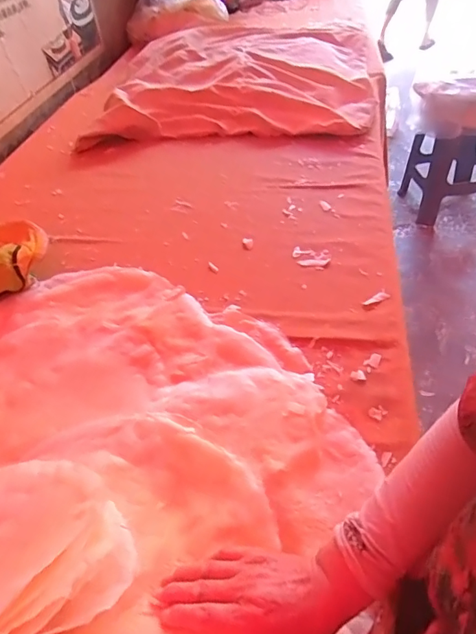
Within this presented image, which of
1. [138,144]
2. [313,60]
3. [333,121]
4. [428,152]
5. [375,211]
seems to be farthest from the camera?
[428,152]

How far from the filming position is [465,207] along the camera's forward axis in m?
2.27

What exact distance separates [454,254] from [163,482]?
1872 mm

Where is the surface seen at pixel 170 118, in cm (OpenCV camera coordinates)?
(-18.7, -55.0, 127.5)

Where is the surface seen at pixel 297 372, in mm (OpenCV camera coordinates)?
(84, 78, 660)

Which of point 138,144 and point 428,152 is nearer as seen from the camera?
point 138,144

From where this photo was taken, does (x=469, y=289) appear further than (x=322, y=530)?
Yes

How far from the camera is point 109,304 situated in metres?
0.79

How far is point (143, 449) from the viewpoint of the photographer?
575mm

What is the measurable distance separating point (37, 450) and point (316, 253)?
54.6 centimetres

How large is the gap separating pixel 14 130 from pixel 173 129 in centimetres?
47.3

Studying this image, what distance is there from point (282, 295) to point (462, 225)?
5.771 feet

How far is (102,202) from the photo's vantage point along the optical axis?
1.05 m

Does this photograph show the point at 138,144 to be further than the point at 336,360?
Yes

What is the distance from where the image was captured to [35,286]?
0.84m

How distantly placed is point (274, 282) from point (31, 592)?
22.58 inches

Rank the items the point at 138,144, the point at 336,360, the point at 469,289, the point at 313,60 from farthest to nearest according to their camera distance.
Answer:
the point at 469,289, the point at 313,60, the point at 138,144, the point at 336,360

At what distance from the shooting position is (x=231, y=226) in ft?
3.07

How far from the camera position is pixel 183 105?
4.187 ft

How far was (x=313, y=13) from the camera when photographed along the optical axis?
2025 millimetres

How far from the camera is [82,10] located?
1.68m

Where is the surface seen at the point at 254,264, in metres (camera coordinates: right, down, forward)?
(0.029, -0.095, 0.833)

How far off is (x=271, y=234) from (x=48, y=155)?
757mm
